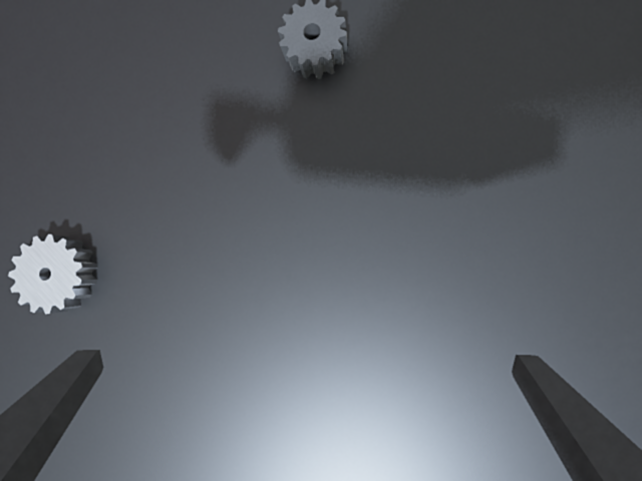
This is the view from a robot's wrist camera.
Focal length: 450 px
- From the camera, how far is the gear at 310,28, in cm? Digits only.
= 22.3
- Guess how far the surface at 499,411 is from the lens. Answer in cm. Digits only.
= 21.1
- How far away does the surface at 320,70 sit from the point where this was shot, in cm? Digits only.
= 22.6
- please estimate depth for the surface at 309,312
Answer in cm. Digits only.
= 22.4
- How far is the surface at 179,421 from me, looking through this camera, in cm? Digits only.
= 22.8
